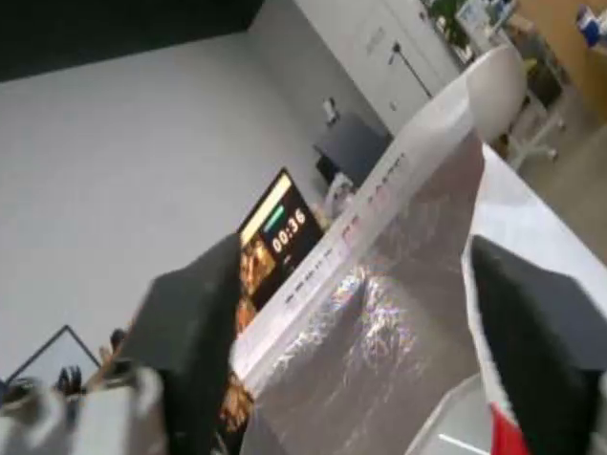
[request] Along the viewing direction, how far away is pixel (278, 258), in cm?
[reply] ~124.9 cm.
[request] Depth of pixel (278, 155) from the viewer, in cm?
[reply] ~495.0 cm.
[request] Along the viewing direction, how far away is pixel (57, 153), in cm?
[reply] ~325.9 cm.
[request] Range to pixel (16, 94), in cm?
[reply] ~329.6 cm.
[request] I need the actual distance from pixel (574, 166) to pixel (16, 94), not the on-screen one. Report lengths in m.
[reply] ~3.665 m.
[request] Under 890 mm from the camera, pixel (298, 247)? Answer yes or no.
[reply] No.
